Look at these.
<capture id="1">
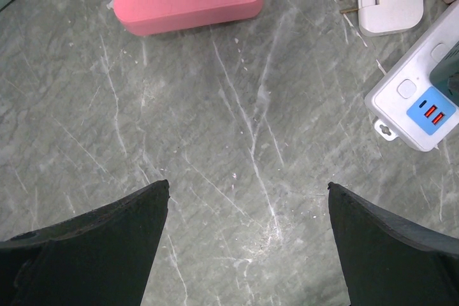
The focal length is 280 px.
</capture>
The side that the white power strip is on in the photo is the right.
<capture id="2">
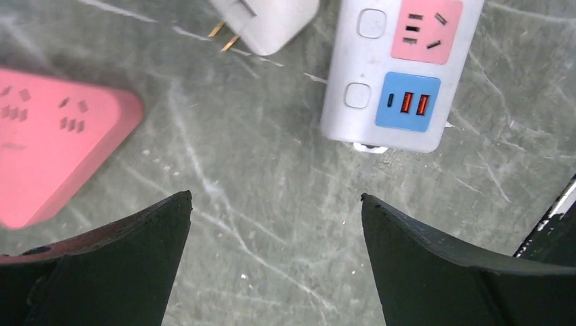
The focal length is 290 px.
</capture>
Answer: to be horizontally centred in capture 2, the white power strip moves left.
